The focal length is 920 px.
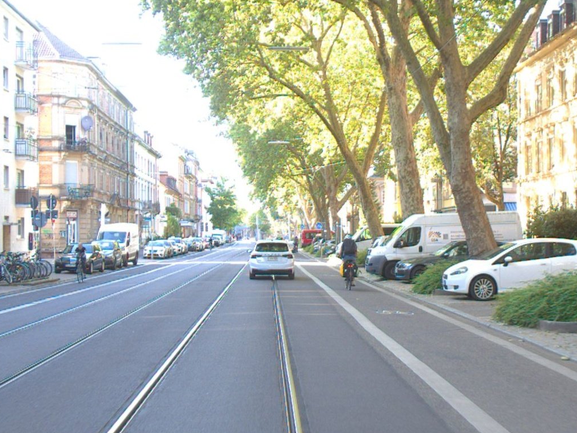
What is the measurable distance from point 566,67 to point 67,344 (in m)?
44.6

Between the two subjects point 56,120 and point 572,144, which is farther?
point 56,120

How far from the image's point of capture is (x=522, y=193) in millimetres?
61596

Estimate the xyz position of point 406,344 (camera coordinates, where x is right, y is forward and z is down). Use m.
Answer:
(1.76, 13.59, 1.81)

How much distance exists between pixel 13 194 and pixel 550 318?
43823mm

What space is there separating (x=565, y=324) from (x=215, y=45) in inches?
1270

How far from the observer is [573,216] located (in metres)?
42.9

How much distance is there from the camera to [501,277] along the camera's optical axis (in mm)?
23070

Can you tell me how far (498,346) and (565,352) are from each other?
40.6 inches

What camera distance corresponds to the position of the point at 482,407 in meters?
8.47

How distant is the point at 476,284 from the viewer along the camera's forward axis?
23.0 metres

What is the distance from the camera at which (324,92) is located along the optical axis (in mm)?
51191

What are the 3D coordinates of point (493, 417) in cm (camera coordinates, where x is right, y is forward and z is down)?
(181, 807, 170)

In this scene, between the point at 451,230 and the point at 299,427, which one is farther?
the point at 451,230

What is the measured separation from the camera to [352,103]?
62.6 metres

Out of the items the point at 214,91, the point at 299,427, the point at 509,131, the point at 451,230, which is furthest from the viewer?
the point at 509,131

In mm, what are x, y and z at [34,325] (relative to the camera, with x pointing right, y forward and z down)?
(-4603, 16586, 1881)

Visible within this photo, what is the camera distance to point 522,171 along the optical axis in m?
61.6

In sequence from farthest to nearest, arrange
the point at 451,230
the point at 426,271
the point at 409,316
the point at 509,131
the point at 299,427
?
1. the point at 509,131
2. the point at 451,230
3. the point at 426,271
4. the point at 409,316
5. the point at 299,427

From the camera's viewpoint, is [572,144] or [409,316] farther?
[572,144]

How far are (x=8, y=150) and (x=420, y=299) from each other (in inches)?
1380

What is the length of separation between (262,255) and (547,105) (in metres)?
29.1

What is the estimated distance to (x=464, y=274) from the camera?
75.9 feet
